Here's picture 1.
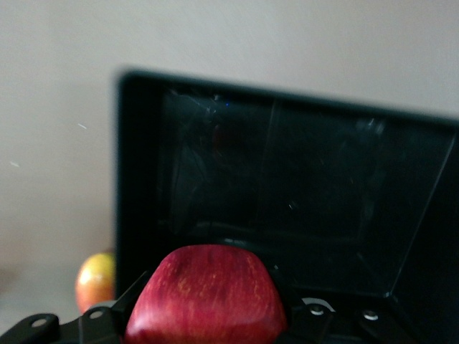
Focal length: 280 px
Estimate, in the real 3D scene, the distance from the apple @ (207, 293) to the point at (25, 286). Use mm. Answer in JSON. {"answer_mm": 368}
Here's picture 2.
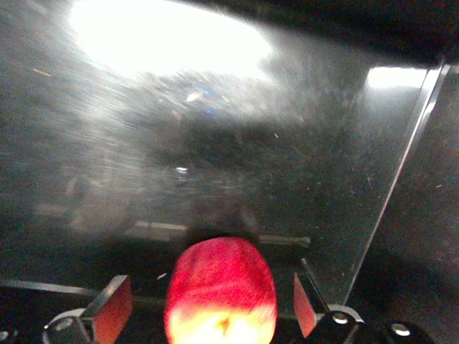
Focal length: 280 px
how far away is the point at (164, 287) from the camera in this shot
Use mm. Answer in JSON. {"answer_mm": 216}
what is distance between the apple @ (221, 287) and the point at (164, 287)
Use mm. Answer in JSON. {"answer_mm": 82}
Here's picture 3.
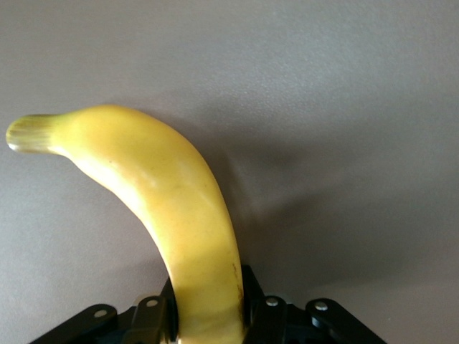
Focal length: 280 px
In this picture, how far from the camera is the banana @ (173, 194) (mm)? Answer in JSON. {"answer_mm": 110}
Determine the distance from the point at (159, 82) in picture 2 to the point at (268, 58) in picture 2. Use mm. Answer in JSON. {"answer_mm": 67}
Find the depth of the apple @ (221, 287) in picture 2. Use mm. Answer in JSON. {"answer_mm": 154}
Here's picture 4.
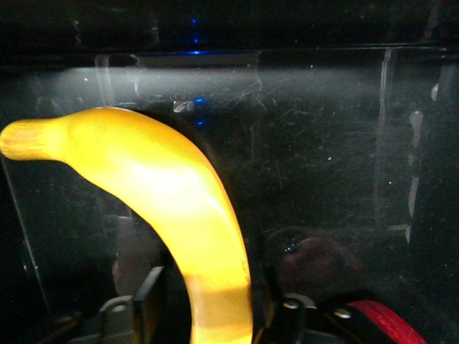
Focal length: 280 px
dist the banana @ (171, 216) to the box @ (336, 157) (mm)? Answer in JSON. {"answer_mm": 94}
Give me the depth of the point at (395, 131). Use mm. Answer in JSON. {"answer_mm": 150}
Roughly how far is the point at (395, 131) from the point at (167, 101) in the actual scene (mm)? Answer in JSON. {"answer_mm": 122}
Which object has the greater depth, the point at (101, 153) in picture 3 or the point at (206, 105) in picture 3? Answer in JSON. {"answer": "point at (206, 105) in picture 3"}
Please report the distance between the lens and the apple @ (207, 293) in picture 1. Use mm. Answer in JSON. {"answer_mm": 105}
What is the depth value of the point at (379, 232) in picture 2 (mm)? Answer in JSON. {"answer_mm": 207}
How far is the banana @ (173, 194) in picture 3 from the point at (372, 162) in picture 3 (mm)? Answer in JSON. {"answer_mm": 93}
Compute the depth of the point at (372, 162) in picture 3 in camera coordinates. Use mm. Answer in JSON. {"answer_mm": 131}
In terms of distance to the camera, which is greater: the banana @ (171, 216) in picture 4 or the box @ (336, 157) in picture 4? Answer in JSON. {"answer": "box"}
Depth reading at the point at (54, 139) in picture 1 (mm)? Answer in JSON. {"answer_mm": 289}
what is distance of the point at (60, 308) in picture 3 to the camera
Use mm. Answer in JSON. {"answer_mm": 175}
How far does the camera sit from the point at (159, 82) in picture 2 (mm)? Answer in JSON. {"answer_mm": 166}
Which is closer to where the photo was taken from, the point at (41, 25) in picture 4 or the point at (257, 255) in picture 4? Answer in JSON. {"answer": "point at (41, 25) in picture 4"}
